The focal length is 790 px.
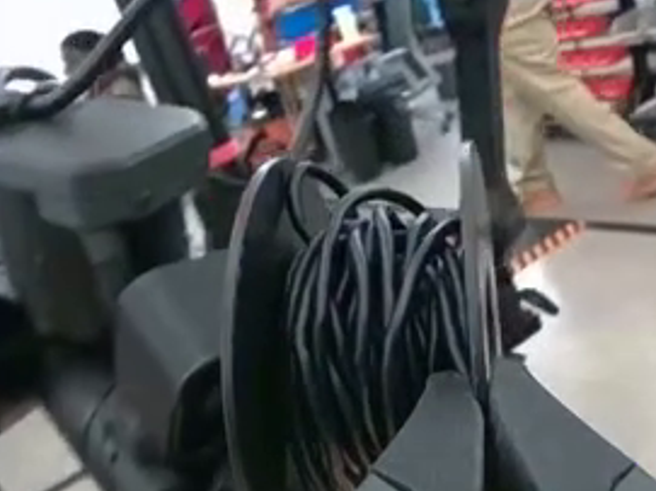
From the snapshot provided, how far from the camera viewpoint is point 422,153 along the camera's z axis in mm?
4983

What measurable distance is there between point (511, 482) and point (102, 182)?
17.8cm

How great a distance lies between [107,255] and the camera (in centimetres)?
24.5

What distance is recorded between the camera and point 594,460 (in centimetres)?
7.2

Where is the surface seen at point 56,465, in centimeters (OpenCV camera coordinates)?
(-94.2, 77.6, 284.4)

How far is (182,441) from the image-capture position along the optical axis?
0.769 feet

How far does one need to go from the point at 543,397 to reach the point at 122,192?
171 millimetres

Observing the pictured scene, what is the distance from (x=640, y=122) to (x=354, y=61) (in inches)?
84.38

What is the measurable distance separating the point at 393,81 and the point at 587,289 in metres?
2.88

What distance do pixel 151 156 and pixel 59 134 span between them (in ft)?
0.11

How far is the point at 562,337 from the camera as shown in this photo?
236.7 cm

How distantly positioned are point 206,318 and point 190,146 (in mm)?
54

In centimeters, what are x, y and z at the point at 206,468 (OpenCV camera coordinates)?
(-3.5, 6.7, 23.7)

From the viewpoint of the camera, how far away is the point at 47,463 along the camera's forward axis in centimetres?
287.0

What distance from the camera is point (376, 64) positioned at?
207.48 inches

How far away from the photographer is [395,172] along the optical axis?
4.88 meters

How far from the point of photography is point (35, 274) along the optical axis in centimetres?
26.1

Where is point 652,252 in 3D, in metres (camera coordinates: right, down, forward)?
(1.150, 0.025, 2.673)
